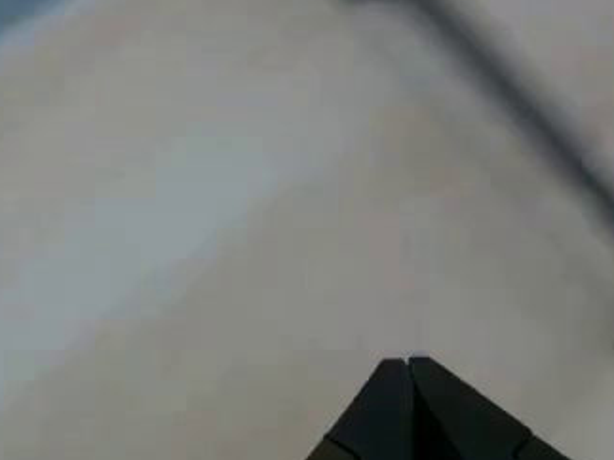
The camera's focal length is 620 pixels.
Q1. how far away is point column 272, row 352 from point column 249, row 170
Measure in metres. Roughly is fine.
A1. 0.05 m.

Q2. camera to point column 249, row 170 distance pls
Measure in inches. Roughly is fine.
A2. 7 in.

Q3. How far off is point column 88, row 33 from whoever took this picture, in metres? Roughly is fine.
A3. 0.19 m.

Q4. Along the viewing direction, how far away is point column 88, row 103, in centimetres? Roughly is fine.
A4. 18 cm.

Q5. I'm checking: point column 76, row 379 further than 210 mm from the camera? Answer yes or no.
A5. No.

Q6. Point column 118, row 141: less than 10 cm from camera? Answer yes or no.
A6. No.

